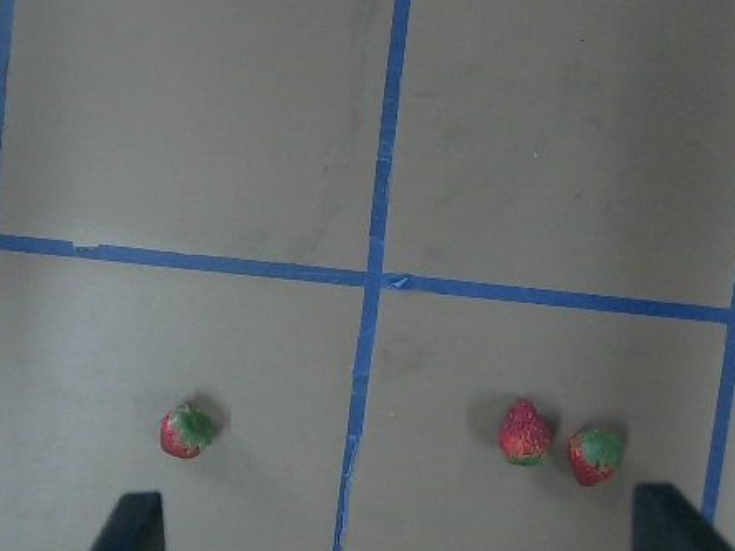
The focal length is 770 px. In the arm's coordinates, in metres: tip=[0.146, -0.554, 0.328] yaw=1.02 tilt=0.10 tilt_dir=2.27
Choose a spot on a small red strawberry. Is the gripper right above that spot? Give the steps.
Small red strawberry: pixel (187, 429)
Spot straight below the gripper: (343, 317)
Offset right in the image ≈ -0.097 m
Offset up in the image ≈ -0.063 m
Image right, in the arm's axes = (cos(yaw), sin(yaw)) = (cos(1.02), sin(1.02)) = (0.523, 0.852)
Image up, in the arm's axes = (-sin(yaw), cos(yaw)) = (-0.852, 0.523)
Move = offset right · image right + offset up · image up = -0.097 · (0.523, 0.852) + (-0.063) · (-0.852, 0.523) = (0.003, -0.116) m
New position = tip + move = (0.146, -0.554) + (0.003, -0.116) = (0.149, -0.670) m
Length of the move = √(0.003² + (-0.116)²) = 0.116 m
Lined up (within 0.02 m)? 0.116 ≥ 0.02, so no
